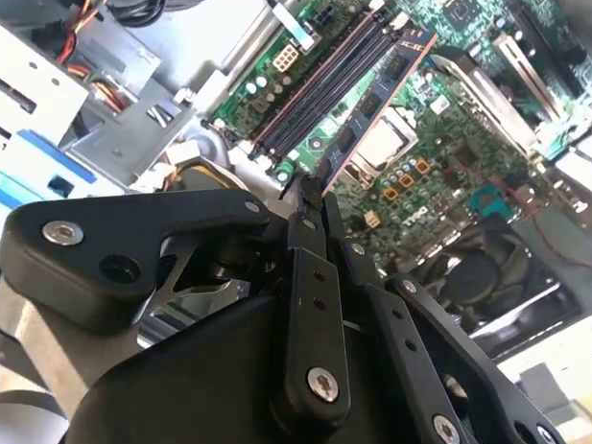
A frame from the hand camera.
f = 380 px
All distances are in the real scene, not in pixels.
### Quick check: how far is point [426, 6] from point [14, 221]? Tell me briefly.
Estimated: 300 millimeters.

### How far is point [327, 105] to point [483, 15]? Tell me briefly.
They're about 131 millimeters apart.

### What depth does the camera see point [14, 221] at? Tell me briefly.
66 millimeters.

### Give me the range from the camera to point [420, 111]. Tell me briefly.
It's 316 millimeters away.

